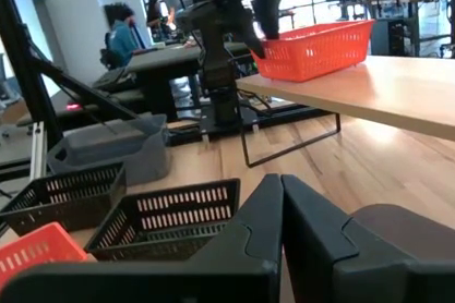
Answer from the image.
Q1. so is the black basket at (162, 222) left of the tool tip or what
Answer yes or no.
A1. Yes.

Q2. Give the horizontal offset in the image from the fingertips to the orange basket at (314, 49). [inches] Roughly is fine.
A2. Right 3 in.

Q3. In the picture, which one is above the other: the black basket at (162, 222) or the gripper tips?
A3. The gripper tips.

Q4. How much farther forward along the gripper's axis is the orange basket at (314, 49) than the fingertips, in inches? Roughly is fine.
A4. 14 in.

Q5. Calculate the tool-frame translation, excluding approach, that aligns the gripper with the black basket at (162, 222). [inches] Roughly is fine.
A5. Left 5 in, down 9 in.

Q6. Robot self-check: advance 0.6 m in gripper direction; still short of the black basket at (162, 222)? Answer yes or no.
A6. No.

